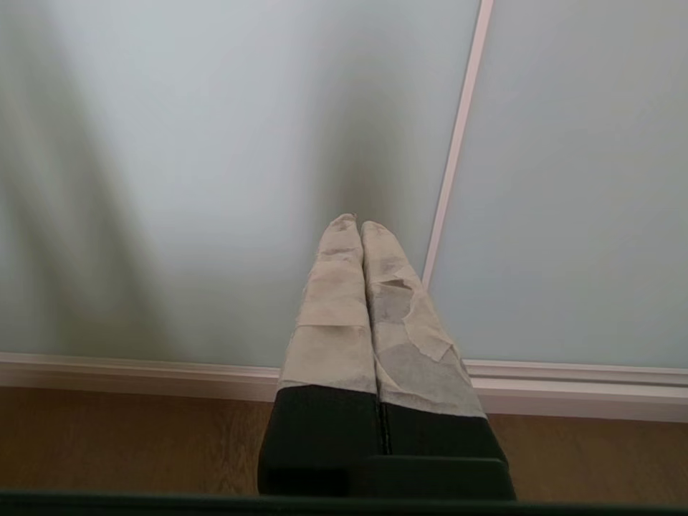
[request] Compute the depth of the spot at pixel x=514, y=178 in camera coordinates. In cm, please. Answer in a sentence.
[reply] Relative to the camera, the spot at pixel x=514, y=178 sits at a depth of 55.8 centimeters.
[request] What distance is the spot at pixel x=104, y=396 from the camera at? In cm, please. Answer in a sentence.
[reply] From where the picture was taken, the spot at pixel x=104, y=396 is about 84.1 centimeters away.
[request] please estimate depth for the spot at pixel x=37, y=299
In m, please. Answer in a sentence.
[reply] The distance from the camera to the spot at pixel x=37, y=299 is 0.713 meters.
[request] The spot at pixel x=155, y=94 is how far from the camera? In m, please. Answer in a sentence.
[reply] The spot at pixel x=155, y=94 appears at a camera distance of 0.493 meters.
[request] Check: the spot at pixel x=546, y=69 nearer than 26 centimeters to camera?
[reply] No
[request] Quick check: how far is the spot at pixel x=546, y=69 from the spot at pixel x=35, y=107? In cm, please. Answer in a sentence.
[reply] The estimated distance from the spot at pixel x=35, y=107 to the spot at pixel x=546, y=69 is 55.9 centimeters.
